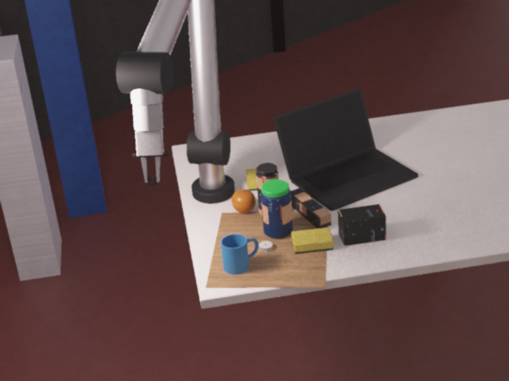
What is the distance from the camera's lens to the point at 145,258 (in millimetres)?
3949

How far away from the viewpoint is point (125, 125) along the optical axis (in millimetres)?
5103

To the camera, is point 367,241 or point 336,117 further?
point 336,117

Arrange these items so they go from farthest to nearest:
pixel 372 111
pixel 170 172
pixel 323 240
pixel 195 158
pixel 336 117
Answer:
pixel 372 111 > pixel 170 172 > pixel 336 117 > pixel 195 158 > pixel 323 240

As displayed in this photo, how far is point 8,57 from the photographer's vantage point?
341.4cm

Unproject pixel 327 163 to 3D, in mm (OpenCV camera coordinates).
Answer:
(227, -83, 2872)

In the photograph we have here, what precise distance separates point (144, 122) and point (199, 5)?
1.672 feet

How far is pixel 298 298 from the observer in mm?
3625

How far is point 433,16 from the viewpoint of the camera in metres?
6.222

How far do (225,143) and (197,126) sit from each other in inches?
3.78

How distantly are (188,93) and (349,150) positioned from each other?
2637mm

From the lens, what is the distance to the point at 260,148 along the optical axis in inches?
119.43

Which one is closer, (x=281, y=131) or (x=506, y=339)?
(x=281, y=131)

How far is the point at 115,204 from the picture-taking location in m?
4.361

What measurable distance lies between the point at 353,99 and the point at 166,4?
0.830 metres

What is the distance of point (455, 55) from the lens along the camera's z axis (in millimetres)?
5608

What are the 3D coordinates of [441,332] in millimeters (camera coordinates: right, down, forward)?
(689, 522, 3389)
